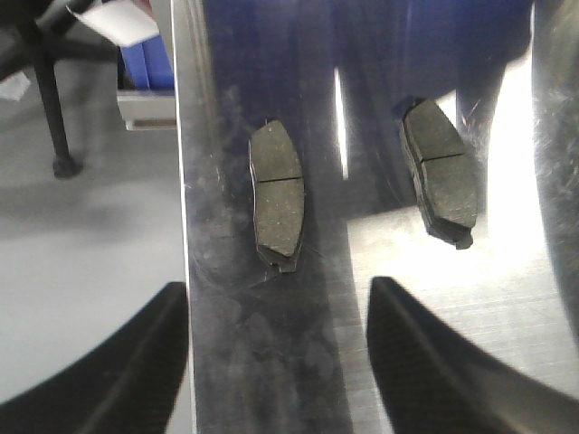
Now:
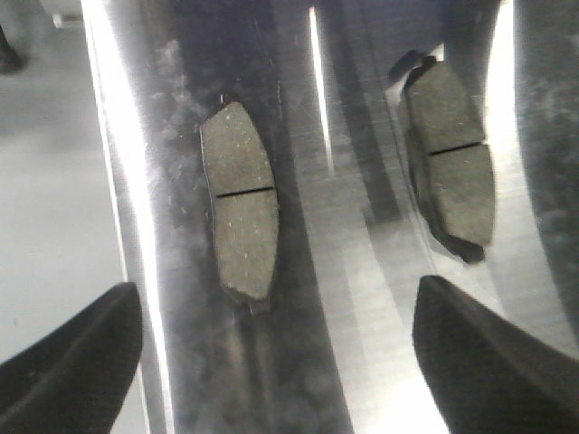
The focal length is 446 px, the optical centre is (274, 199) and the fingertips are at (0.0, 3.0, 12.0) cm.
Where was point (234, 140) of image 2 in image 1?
[274, 144]
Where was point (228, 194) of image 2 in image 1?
[267, 181]
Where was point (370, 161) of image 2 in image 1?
[377, 168]
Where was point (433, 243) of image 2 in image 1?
[428, 228]
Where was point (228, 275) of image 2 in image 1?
[264, 237]
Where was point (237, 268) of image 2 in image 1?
[271, 231]
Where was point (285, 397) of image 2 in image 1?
[306, 342]
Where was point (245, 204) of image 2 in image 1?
[280, 187]
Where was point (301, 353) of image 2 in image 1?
[320, 307]
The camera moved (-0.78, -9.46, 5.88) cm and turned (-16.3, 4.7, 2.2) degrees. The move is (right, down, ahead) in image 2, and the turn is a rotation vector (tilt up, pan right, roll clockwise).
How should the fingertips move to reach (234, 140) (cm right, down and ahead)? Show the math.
Match in image 1: (274, 144)
Lens distortion: small
With the camera's turn undone = (274, 144) rotated by (16.3, -4.7, -2.2) degrees = (231, 7)
Shift in y = 7 − 140 = -133 px
Pixels from centre = 7 − 199 = -192 px
Depth = (focal length × move down − pixels from centre × move ahead) / shift = (446 × (-9.46) − (-192) × 5.88) / (-133) = (-4219.16 − (-1128.96)) / (-133) = -3090.2 / (-133) = 23.2 cm
Right of the camera = (x − centre x) × depth / focal length = (234 − 274) × 23.2 / 446 = -2.1 cm
Down from the camera = (y − centre y) × depth / focal length = (140 − 199) × 23.2 / 446 = -3.1 cm
From the fingertips = (right, down, depth) − fingertips = (-2.1, -3.1, 23.2) − (0.0, 3.0, 12.0) = (-2.1, -6.1, 11.2) cm
If I closed now, would that point be between the fingertips? no
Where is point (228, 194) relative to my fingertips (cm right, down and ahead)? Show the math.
Match in image 1: (267, 181)
Lens distortion: small
With the camera's turn undone = (267, 181) rotated by (16.3, -4.7, -2.2) degrees = (225, 49)
Shift in y = 49 − 194 = -145 px
Pixels from centre = 49 − 199 = -150 px
Depth = (focal length × move down − pixels from centre × move ahead) / shift = (446 × (-9.46) − (-150) × 5.88) / (-145) = (-4219.16 − (-882)) / (-145) = -3337.16 / (-145) = 23.0 cm
Right of the camera = (x − centre x) × depth / focal length = (228 − 274) × 23.0 / 446 = -2.4 cm
Down from the camera = (y − centre y) × depth / focal length = (194 − 199) × 23.0 / 446 = -0.3 cm
From the fingertips = (right, down, depth) − fingertips = (-2.4, -0.3, 23.0) − (0.0, 3.0, 12.0) = (-2.4, -3.3, 11.0) cm
If I closed now, would that point be between the fingertips? no
